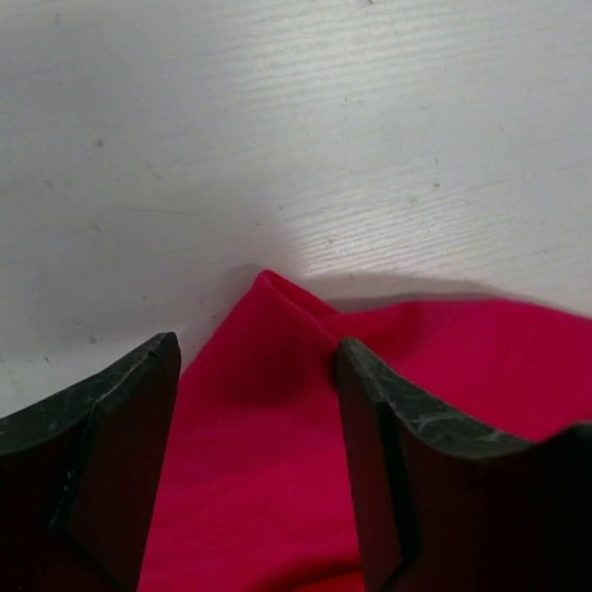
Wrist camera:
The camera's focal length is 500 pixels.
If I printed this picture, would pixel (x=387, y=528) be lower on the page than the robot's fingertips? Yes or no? yes
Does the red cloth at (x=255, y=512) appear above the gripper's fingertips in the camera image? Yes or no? no
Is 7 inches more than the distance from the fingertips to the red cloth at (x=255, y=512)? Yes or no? yes
